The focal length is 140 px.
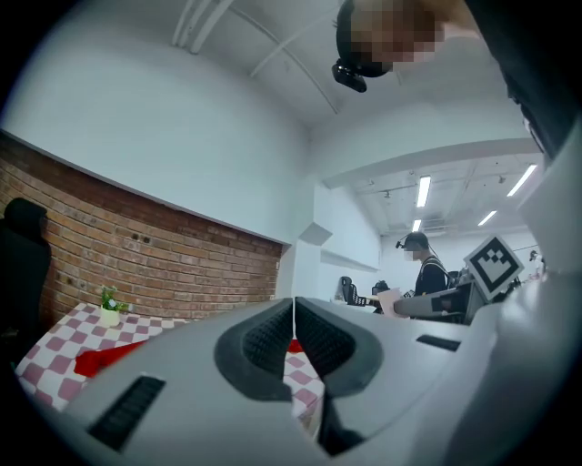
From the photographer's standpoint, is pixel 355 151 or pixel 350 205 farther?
pixel 350 205

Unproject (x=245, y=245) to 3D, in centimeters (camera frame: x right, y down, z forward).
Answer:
(-36.6, 10.5, 107.0)

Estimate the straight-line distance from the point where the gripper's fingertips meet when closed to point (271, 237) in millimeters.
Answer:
1004

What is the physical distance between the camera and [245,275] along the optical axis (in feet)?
3.404

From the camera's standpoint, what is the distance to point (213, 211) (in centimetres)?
76.6

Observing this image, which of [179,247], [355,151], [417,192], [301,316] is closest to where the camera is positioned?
[301,316]

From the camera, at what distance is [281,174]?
1246 mm

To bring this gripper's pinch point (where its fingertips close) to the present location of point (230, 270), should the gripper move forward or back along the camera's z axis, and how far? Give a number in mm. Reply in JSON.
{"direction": "forward", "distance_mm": 843}

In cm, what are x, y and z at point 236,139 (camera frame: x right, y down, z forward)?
(-42.3, -71.6, 90.5)

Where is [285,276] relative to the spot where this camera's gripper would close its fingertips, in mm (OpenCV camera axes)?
(-68, 352, 1119)

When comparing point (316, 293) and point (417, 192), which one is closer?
point (316, 293)

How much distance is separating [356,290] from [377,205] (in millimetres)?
2668

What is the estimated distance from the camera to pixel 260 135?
108.1 cm

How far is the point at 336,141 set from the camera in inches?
54.30

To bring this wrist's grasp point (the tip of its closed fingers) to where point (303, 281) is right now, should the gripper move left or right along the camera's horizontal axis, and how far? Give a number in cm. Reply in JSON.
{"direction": "right", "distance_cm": 10.2}

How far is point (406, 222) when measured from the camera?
4.069 metres

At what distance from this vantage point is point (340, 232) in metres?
2.106

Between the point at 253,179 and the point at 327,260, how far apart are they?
5.229 ft

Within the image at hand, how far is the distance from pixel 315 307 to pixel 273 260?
1.212m

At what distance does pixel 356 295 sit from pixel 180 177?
2277 millimetres

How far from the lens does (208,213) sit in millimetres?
746

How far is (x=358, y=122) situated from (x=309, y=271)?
175.6 centimetres

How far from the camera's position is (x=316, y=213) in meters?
1.237

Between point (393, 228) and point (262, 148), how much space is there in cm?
555.0

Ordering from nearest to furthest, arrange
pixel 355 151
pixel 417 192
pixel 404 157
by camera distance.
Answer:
pixel 404 157 → pixel 355 151 → pixel 417 192

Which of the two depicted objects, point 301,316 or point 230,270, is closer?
point 301,316

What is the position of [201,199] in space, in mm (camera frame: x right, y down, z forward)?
(-531, -191, 715)
